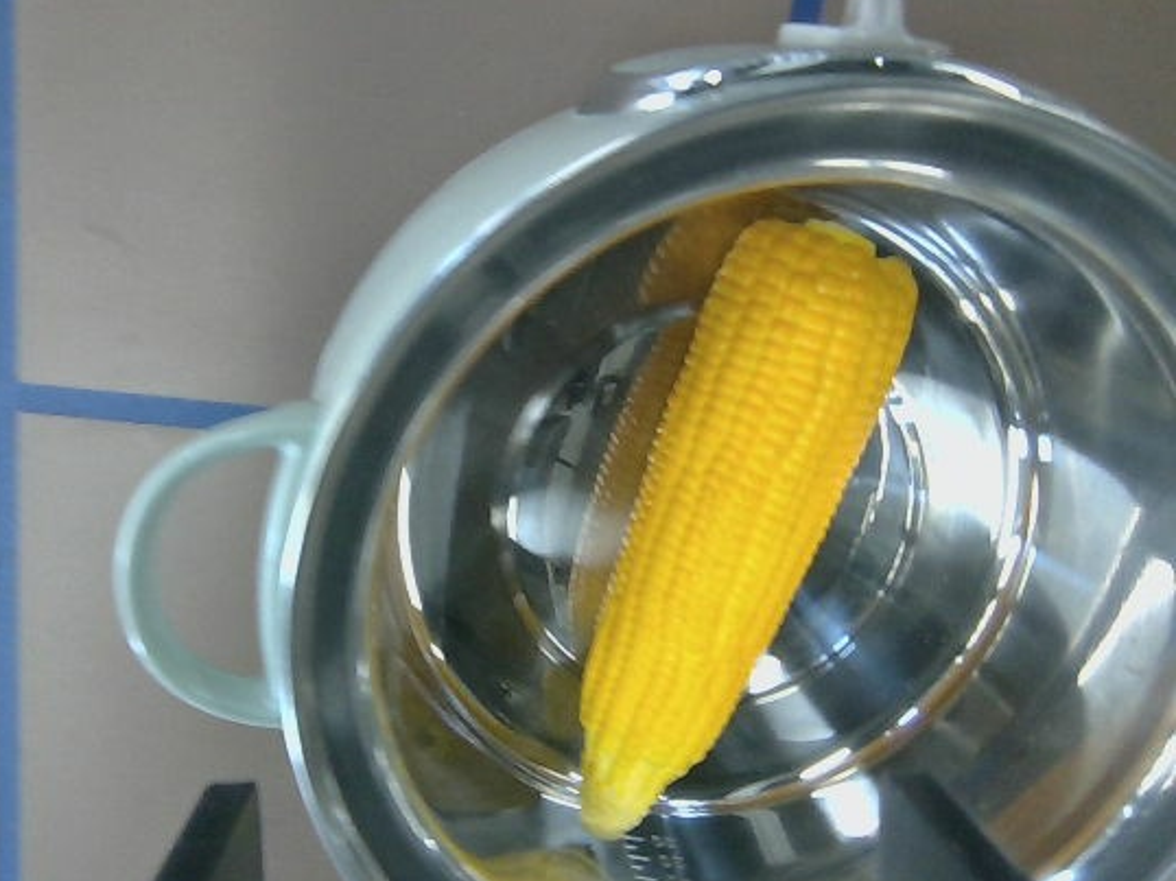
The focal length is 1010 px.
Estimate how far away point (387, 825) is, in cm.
21.8
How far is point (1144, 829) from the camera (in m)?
0.246
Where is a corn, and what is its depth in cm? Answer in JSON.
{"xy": [805, 322], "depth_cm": 23.3}
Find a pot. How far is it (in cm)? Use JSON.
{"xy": [980, 635], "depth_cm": 29.7}
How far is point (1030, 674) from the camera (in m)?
0.283
